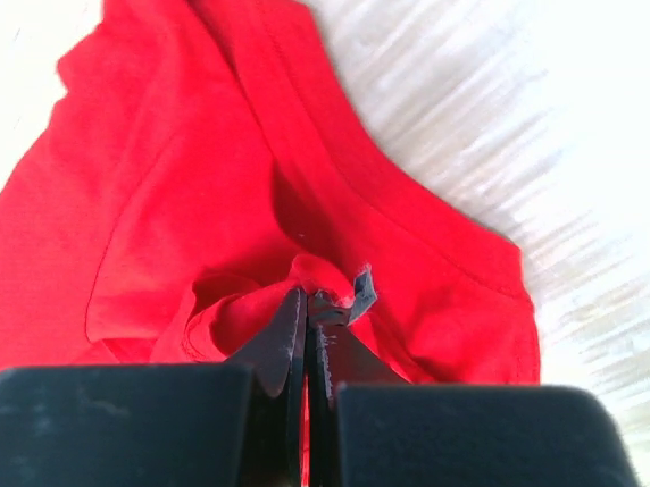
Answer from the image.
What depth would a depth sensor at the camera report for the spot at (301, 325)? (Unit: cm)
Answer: 11.0 cm
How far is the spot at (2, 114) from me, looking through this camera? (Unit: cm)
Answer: 25.8 cm
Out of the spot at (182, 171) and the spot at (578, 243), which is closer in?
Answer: the spot at (578, 243)
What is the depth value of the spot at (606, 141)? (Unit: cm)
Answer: 16.5 cm
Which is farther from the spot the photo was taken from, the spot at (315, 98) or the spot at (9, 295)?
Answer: the spot at (9, 295)
